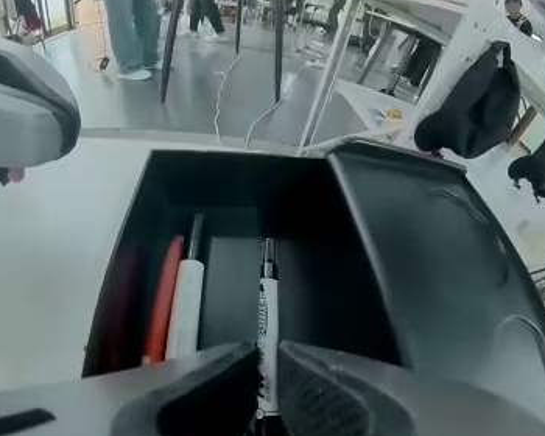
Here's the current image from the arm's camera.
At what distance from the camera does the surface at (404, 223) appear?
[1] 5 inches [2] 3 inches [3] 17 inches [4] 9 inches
[1] 5 inches
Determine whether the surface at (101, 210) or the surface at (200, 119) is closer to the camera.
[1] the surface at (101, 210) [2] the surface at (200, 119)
[1] the surface at (101, 210)
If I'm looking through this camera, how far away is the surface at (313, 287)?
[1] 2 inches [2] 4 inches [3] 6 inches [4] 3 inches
[3] 6 inches
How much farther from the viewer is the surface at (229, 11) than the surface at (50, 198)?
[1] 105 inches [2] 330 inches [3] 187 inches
[1] 105 inches
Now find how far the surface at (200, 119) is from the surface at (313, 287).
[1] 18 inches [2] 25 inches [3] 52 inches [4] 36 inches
[3] 52 inches
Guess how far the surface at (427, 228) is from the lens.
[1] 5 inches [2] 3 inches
[1] 5 inches
